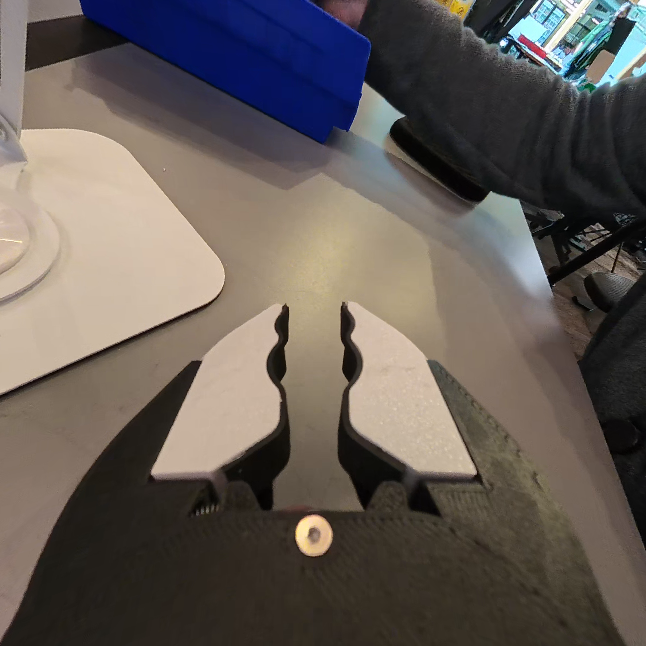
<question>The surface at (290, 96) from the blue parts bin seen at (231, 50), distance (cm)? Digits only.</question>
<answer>6.6</answer>
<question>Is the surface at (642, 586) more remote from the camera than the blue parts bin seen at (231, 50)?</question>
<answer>no</answer>
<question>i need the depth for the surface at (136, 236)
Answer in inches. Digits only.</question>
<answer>7.3</answer>
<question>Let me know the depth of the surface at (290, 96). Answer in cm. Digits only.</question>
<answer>32.1</answer>
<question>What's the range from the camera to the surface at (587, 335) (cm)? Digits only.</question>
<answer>197.5</answer>
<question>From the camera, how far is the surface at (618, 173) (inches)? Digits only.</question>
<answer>13.7</answer>
